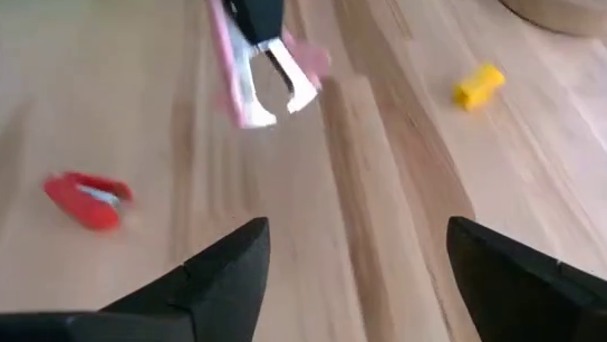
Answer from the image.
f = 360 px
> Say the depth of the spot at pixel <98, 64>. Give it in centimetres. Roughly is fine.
I'd say 28 cm.
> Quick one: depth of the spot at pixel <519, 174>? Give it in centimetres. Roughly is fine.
The depth is 25 cm.
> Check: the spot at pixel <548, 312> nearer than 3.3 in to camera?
Yes
